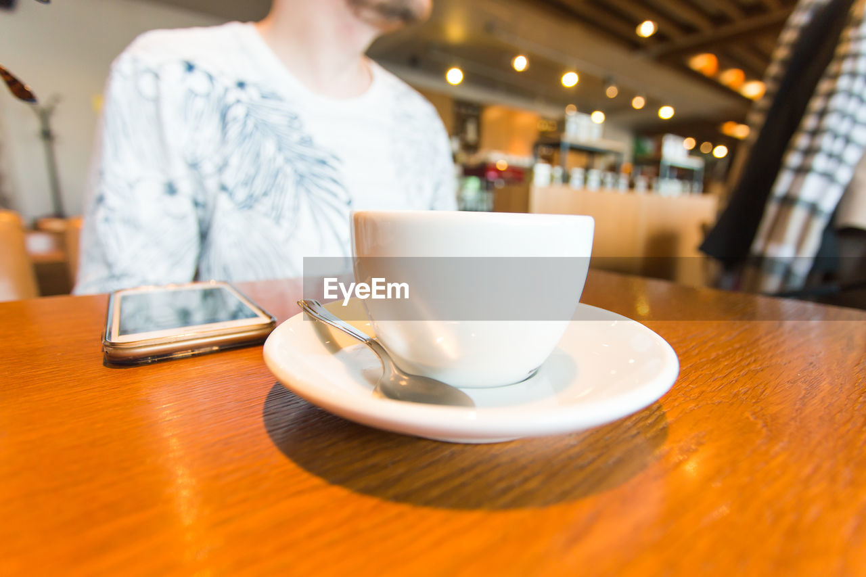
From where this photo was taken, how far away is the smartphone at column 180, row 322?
~285 mm
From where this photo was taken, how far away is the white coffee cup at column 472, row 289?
~179 mm
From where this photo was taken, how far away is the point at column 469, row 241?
~172 mm
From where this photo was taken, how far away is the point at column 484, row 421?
~128 mm
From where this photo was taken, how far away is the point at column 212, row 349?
~261 mm
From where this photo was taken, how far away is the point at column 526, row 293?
~182 mm
